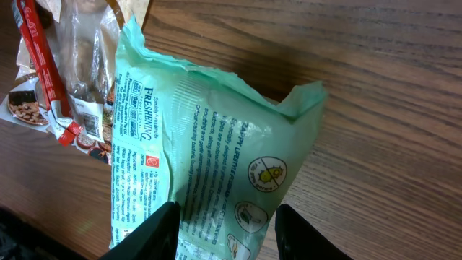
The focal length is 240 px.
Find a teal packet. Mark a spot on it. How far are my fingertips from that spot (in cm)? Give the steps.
Where the fingertips would meet: at (228, 215), depth ≈ 9.5 cm
Teal packet: at (212, 145), depth ≈ 7.9 cm
Ahead = object depth - fingertip depth = 7.9 - 9.5 = -1.6 cm
Right of the fingertips ≈ -0.5 cm
Down from the fingertips ≈ -2.9 cm
Total distance = √(ahead² + right² + down²) = √((-1.6)² + (-0.5)² + (-2.9)²) = 3.3 cm
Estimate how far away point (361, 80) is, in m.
0.15
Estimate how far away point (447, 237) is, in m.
0.16
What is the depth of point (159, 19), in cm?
18.6
